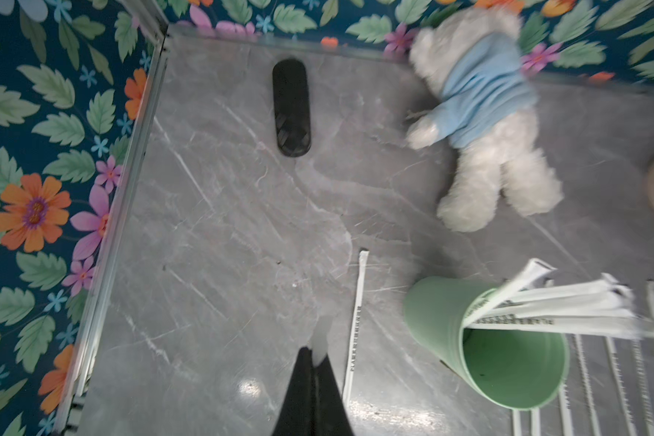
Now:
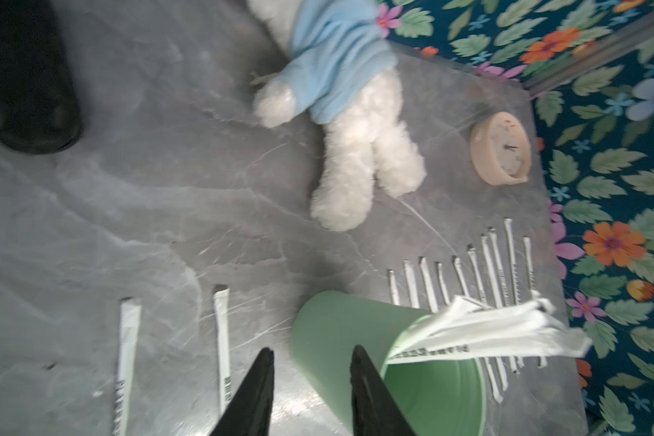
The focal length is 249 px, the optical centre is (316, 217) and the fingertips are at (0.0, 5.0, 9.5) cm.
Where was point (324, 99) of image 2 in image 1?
[461, 130]
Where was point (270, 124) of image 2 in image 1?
[416, 147]
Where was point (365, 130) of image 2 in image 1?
[495, 154]
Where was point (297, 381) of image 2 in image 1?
[405, 333]
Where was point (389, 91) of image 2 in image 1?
[522, 125]
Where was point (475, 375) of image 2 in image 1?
[561, 348]
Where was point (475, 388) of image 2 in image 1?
[560, 359]
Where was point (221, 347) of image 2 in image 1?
[359, 287]
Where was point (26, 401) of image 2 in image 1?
[267, 275]
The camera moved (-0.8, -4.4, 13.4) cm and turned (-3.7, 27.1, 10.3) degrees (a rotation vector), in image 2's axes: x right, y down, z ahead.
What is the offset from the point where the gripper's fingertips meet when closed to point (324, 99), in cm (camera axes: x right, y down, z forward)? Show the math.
In image 1: (461, 130)
Lens distortion: small
Corrected for the turn = (461, 130) rotated by (3.7, -27.1, -10.3) degrees = (315, 111)
Shift in y = 111 - 99 = 12 px
Pixels from centre = 111 - 217 = -106 px
Depth = (focal length · move down - pixels from centre · move ahead) / shift = (249 · (-4.4) - (-106) · 13.4) / 12 = (-1095.6 - (-1420.4)) / 12 = 324.8 / 12 = 27.1 cm
Right of the camera ≈ 0.9 cm
Down from the camera ≈ -12.1 cm
Offset = (right, down, depth) - fingertips = (0.9, -12.1, 27.1) - (0.0, 5.0, 9.5) = (0.9, -17.1, 17.6) cm
Between the fingers? no
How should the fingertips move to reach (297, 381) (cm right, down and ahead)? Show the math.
In image 1: (405, 333)
Lens distortion: small
Corrected for the turn = (405, 333) rotated by (3.7, -27.1, -10.3) degrees = (300, 301)
Shift in y = 301 - 381 = -80 px
Pixels from centre = 301 - 217 = 84 px
Depth = (focal length · move down - pixels from centre · move ahead) / shift = (249 · (-4.4) - 84 · 13.4) / (-80) = (-1095.6 - 1125.6) / (-80) = -2221.2 / (-80) = 27.8 cm
Right of the camera ≈ -2.1 cm
Down from the camera ≈ 17.1 cm
Offset = (right, down, depth) - fingertips = (-2.1, 17.1, 27.8) - (0.0, 5.0, 9.5) = (-2.1, 12.1, 18.3) cm
Between the fingers? no
